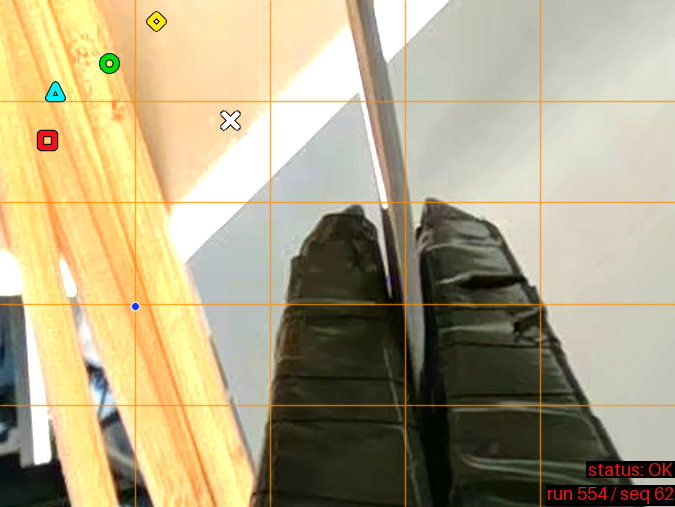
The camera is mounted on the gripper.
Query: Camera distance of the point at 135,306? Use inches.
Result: 7.0
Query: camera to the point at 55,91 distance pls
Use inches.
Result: 6.9
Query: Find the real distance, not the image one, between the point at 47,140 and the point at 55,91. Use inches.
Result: 0.3
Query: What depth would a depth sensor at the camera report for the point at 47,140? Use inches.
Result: 6.8
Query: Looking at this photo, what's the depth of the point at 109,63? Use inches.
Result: 7.1
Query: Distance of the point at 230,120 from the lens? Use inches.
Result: 6.9
